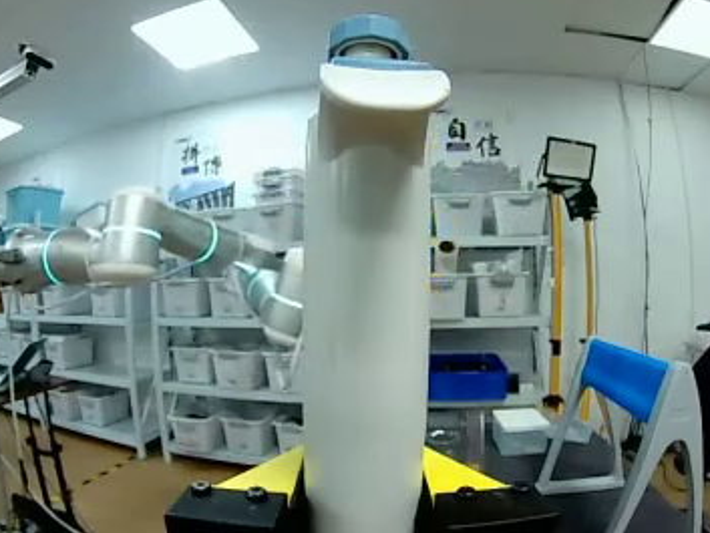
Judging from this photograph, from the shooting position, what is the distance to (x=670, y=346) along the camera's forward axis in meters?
2.32

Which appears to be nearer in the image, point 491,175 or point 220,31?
point 220,31

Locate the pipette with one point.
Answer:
[367, 371]

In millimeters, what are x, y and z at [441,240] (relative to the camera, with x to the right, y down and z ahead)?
(415, -129, 2015)

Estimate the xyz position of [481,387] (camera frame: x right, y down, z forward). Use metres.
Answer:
(0.639, 0.602, 2.011)

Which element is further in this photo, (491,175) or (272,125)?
(272,125)

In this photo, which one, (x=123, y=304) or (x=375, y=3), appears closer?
(x=375, y=3)

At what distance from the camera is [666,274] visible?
236.5 centimetres

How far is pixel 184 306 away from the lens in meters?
2.45

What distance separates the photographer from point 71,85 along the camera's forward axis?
8.045 feet

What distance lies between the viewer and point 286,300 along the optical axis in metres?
0.73

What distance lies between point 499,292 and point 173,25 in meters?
2.32

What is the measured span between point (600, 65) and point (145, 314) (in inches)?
145.33

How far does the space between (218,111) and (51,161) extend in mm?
2103

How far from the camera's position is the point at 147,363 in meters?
2.82

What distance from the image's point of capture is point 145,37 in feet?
6.66

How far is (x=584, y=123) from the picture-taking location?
8.343ft

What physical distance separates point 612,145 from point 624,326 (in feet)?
4.12
